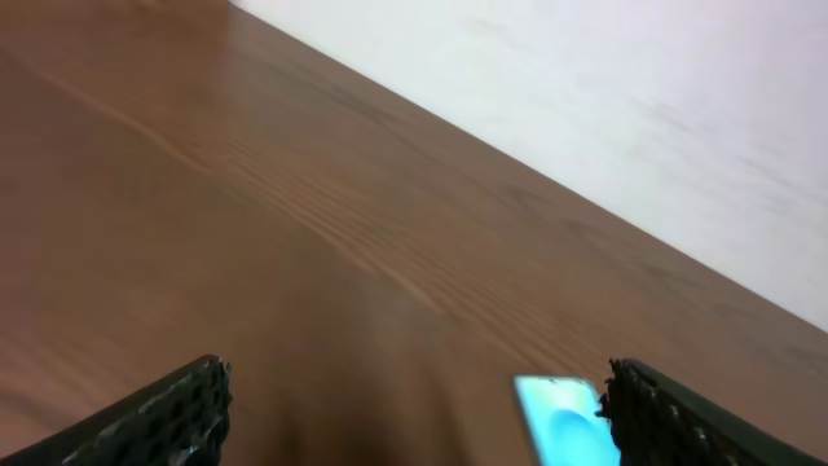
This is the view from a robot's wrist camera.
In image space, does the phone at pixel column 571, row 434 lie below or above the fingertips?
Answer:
below
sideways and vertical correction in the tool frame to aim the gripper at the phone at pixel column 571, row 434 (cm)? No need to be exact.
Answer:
right: 10 centimetres and down: 17 centimetres
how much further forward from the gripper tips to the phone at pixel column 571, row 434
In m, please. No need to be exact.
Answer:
0.12 metres
